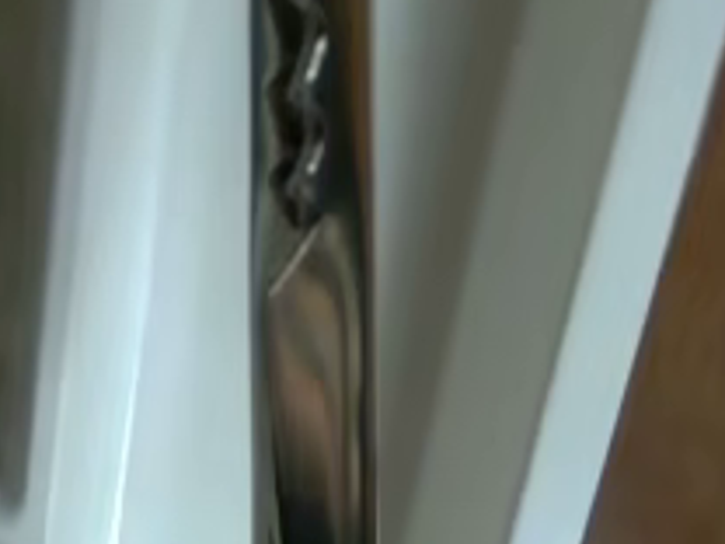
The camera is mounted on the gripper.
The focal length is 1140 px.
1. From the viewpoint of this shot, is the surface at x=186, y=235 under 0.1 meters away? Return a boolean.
False
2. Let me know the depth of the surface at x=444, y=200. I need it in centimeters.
Looks like 25.7 centimeters.
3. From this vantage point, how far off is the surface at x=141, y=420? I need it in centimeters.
I'd say 27.1 centimeters.
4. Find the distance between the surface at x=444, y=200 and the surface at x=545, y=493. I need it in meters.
approx 0.068 meters
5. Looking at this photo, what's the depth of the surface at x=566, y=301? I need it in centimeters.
The surface at x=566, y=301 sits about 22.1 centimeters away.
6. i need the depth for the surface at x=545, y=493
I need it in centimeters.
Maybe 23.4 centimeters.
